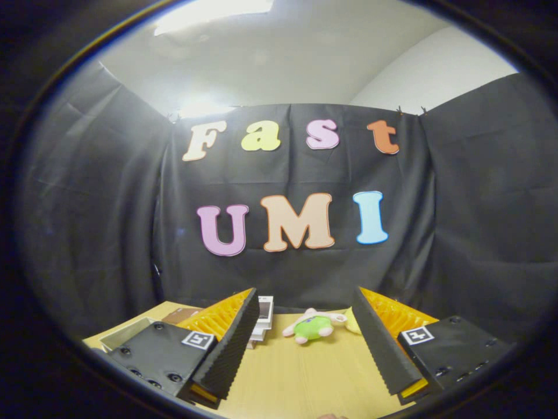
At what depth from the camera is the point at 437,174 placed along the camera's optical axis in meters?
0.91

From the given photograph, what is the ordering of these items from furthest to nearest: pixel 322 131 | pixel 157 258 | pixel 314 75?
1. pixel 314 75
2. pixel 322 131
3. pixel 157 258

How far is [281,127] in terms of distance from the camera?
117.6cm

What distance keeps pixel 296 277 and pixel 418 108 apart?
1859mm

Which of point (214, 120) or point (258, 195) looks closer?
point (258, 195)

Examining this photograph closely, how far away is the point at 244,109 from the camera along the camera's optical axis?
126.0 centimetres

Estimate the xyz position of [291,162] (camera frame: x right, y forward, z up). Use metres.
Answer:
(0.068, 1.103, 0.324)

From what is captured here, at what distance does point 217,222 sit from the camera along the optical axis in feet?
3.51

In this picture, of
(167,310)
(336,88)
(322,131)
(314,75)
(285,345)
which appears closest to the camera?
(285,345)

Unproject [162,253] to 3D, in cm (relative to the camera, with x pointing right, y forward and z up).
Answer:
(-74.4, 100.7, -29.8)

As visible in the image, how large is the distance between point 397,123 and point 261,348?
177.5cm

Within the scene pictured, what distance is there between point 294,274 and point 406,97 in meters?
2.10

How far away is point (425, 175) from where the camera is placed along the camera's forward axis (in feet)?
3.14

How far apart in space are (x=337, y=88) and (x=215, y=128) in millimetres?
2368

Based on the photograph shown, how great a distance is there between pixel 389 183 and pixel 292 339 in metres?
1.07

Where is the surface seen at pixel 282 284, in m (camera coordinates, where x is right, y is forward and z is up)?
(0.007, 0.961, -0.462)

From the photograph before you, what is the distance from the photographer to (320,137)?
114.1cm

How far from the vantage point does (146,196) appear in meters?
0.98

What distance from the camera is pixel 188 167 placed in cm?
116.3

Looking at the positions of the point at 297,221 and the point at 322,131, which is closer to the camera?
the point at 297,221

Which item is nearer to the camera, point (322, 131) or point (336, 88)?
point (322, 131)

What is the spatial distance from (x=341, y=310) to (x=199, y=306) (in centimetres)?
84.1

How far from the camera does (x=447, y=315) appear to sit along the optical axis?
0.55m
